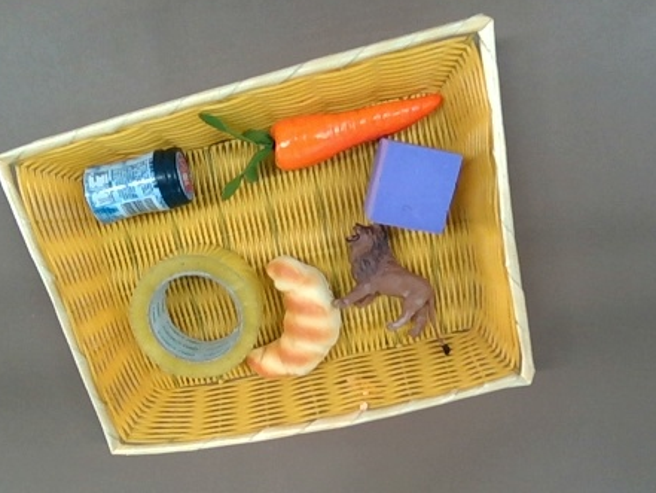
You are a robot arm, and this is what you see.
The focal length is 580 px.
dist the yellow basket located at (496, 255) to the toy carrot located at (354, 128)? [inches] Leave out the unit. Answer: 6.0
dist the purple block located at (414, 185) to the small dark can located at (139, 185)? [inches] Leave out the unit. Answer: 8.6
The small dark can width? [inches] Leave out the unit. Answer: 1.8
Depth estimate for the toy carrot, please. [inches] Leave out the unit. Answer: 18.1
